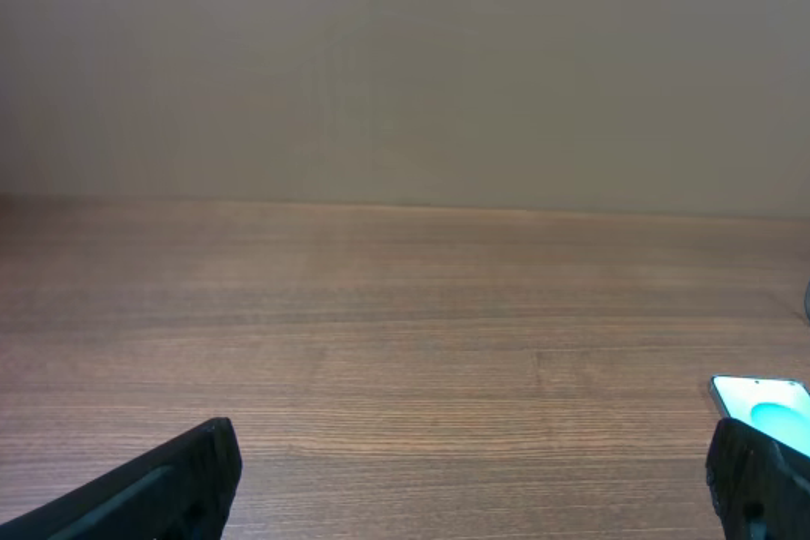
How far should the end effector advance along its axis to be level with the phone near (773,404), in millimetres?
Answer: Roughly 197 millimetres.
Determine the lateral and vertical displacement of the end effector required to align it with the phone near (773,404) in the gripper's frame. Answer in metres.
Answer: Shift 0.210 metres to the right and 0.164 metres down.
